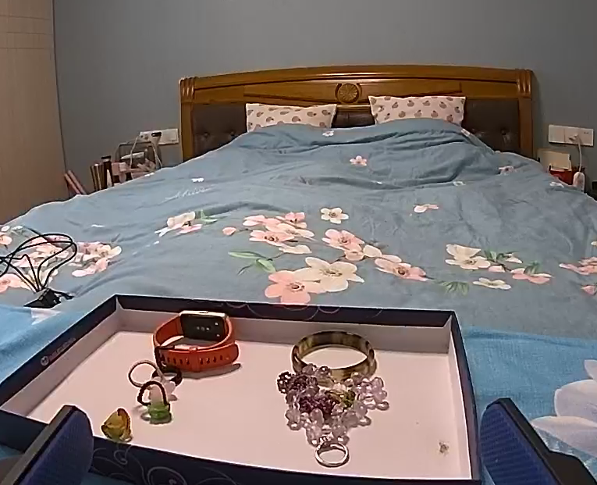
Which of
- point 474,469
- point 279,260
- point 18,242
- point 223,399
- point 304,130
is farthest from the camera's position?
point 304,130

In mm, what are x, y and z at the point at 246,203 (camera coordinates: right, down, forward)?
(-112, -84, 1027)

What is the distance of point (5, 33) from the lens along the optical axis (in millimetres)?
2198

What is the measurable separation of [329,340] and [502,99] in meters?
2.053

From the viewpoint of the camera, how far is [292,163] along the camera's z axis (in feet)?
5.427

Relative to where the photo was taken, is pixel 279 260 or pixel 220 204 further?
pixel 220 204

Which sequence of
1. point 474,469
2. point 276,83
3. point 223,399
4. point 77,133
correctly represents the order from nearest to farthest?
point 474,469
point 223,399
point 276,83
point 77,133

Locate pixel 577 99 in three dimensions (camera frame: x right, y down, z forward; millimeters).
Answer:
(1393, -734, 2032)

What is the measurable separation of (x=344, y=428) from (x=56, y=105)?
306.3cm

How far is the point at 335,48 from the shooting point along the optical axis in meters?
2.269

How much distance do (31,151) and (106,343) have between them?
2657mm

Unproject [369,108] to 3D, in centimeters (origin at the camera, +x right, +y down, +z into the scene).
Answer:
(33.3, -63.0, 217.2)

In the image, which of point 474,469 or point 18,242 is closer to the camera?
point 474,469

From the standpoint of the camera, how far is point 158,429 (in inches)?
10.92

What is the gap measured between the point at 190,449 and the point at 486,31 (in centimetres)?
235.5

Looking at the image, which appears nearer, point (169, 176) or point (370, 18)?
point (169, 176)

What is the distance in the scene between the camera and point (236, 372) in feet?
1.123

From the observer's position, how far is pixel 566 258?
0.832 metres

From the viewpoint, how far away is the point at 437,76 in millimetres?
2116

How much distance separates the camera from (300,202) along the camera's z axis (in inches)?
41.88

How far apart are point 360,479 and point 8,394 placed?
0.239 m

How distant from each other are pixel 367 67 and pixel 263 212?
154.2 cm

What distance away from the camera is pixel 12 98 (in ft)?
7.663
